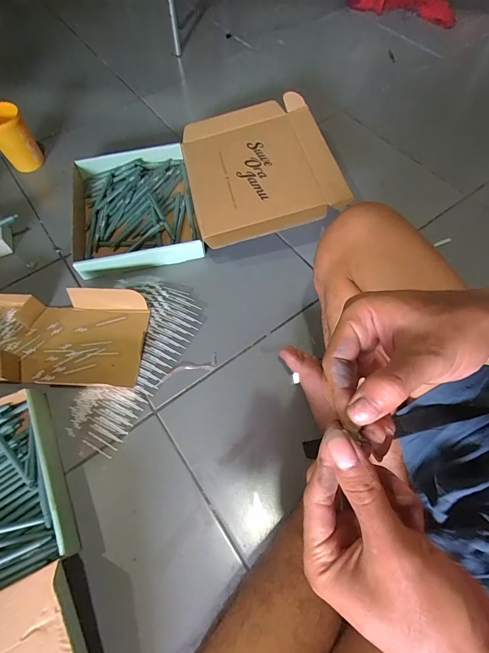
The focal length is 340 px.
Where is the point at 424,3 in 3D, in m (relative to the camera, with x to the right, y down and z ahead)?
(0.560, -1.006, 1.052)

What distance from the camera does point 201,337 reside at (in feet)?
2.062

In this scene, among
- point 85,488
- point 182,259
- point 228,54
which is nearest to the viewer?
point 85,488

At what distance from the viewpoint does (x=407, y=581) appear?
0.160 m

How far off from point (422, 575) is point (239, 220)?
0.608 metres

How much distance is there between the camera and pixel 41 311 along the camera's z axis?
2.110ft

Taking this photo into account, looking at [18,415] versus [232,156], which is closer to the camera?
[18,415]

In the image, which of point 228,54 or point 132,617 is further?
point 228,54

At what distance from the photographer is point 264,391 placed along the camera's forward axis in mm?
568

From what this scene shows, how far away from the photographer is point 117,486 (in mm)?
520

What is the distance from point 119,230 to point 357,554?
2.343 ft

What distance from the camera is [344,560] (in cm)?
18.7

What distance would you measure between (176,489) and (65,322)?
370 millimetres

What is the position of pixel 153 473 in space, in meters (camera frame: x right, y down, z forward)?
(-0.143, 0.229, 0.527)

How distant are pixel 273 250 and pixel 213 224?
0.136m

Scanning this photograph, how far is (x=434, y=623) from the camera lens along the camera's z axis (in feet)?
0.508

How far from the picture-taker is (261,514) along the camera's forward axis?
0.501m

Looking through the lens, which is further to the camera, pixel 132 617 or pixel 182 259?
pixel 182 259

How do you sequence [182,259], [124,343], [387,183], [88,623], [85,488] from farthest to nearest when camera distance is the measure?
[387,183] → [182,259] → [124,343] → [85,488] → [88,623]

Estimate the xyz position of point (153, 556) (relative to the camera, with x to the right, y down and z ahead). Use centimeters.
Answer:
(-13.2, 33.3, 48.8)

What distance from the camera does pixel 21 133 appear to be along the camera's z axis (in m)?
0.779

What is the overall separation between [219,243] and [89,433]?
0.399 meters

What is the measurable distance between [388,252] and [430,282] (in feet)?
0.199
